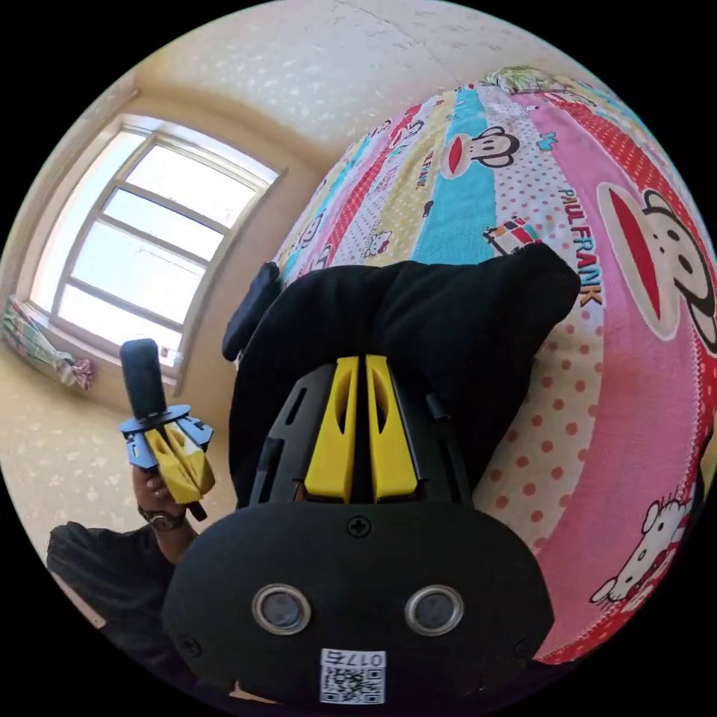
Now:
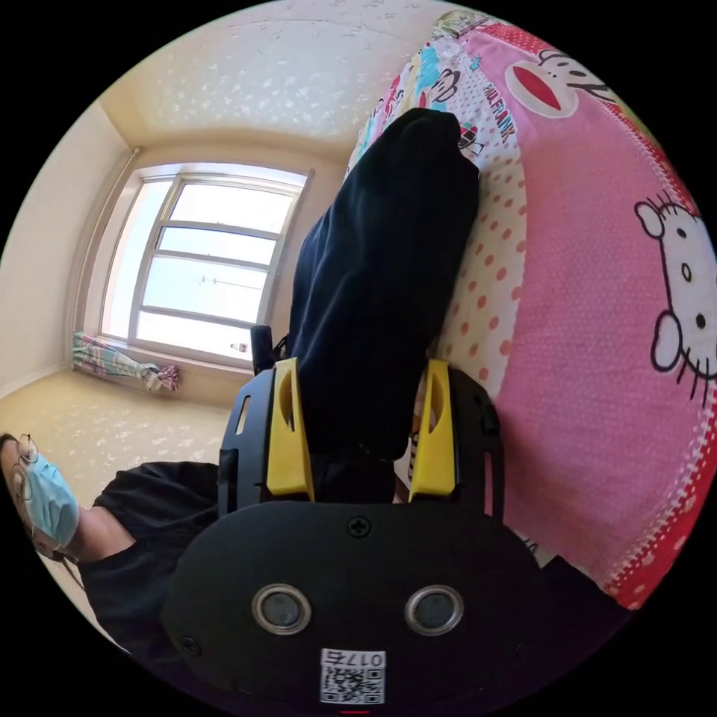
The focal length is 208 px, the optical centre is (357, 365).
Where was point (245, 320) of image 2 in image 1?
[172, 319]
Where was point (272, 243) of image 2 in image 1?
[220, 238]
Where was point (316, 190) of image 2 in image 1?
[283, 191]
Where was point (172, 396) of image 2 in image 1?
[86, 397]
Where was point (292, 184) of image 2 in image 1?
[260, 177]
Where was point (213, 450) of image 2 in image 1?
[128, 475]
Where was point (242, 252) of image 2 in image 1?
[185, 240]
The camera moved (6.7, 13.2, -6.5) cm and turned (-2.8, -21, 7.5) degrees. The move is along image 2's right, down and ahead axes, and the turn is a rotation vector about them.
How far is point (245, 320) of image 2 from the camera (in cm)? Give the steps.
In image 1: (172, 319)
Lens distortion: too large to triangulate
Estimated depth ≈ 165.5 cm
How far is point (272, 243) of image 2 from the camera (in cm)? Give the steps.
In image 1: (220, 238)
Lens distortion: too large to triangulate
Estimated depth ≈ 159.5 cm
